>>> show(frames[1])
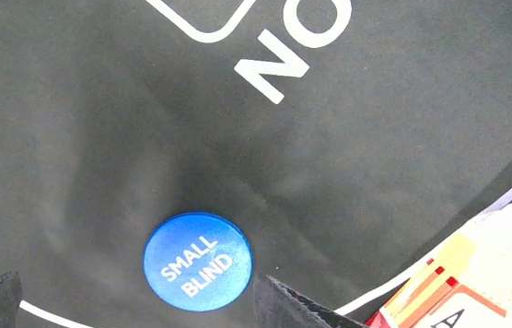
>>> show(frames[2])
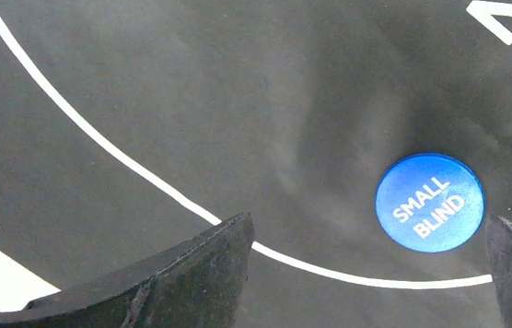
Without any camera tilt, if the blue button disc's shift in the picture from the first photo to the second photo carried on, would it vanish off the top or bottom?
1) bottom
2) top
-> 2
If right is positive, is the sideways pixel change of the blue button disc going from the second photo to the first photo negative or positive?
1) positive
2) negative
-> 2
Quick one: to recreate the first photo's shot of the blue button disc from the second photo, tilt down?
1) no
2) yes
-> 1
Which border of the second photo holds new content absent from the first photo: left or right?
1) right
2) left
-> 2
